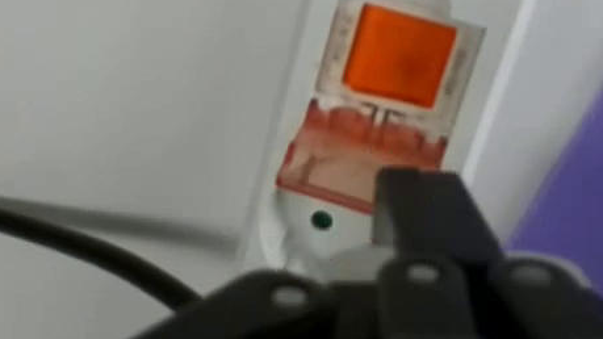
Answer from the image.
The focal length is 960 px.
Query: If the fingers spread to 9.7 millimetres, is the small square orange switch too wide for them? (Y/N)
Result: Y.
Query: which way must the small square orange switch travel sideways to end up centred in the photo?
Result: Left.
